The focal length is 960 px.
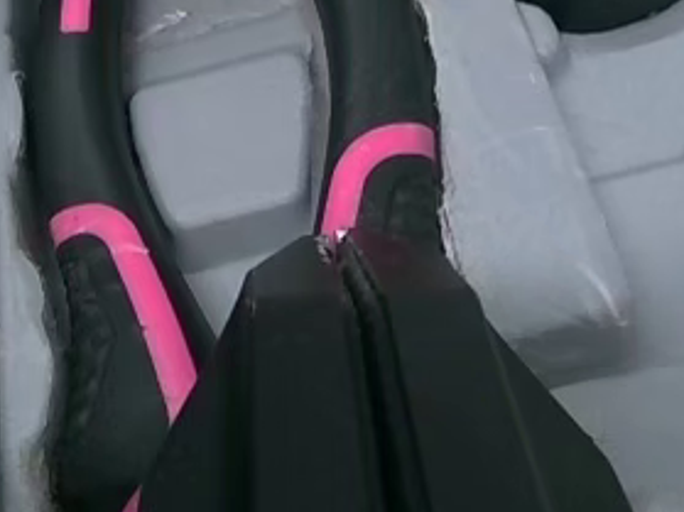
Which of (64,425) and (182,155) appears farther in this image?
(182,155)

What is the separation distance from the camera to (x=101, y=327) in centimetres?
11.3

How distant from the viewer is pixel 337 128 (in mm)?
121

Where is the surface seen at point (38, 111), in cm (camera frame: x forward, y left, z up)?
(12.8, 4.2, 2.0)

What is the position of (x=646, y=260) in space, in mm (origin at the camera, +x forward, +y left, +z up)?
(118, -35, 0)

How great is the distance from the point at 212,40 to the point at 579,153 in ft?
0.187

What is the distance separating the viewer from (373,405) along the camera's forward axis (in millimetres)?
69

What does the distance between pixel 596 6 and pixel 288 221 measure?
5.0 cm

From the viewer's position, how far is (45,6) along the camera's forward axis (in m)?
0.136

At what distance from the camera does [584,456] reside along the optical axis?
70 millimetres

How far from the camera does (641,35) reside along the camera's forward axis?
132mm

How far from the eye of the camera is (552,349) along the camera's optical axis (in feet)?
0.363

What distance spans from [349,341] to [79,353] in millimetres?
50

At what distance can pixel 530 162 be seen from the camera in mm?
119

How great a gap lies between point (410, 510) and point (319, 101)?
3.36 inches

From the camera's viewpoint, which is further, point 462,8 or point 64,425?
point 462,8

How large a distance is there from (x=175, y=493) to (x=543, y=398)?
2.7cm

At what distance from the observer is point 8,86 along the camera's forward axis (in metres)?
0.131

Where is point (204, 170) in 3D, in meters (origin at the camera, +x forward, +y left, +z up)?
(0.133, 0.019, 0.012)
